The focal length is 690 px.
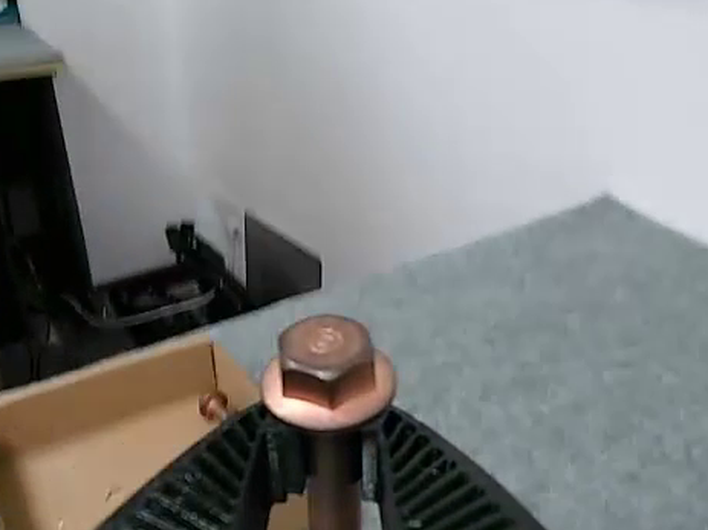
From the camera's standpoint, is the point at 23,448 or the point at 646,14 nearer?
the point at 23,448

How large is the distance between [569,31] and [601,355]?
37.6 cm

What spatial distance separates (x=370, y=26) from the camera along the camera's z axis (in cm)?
101.8

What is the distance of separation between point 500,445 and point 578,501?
65mm

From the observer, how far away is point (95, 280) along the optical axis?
5.769ft

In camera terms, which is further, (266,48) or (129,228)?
(129,228)

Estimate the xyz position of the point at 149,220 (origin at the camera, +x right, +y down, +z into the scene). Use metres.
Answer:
(-0.518, -0.112, 1.758)

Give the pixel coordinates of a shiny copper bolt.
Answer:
(334,504)

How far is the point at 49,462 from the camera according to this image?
473mm

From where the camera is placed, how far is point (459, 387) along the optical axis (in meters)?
0.514

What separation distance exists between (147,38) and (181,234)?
47.8cm

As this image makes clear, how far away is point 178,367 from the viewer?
50.0cm

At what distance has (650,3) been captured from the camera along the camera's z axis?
0.651 m

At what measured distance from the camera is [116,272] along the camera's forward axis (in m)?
1.772

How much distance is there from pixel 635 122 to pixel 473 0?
0.834 ft

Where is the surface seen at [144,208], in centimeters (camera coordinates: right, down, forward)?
(-52.4, -14.1, 174.1)

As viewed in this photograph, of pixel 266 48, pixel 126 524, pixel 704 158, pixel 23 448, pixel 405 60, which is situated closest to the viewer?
pixel 126 524

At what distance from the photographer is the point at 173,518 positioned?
9.4 centimetres
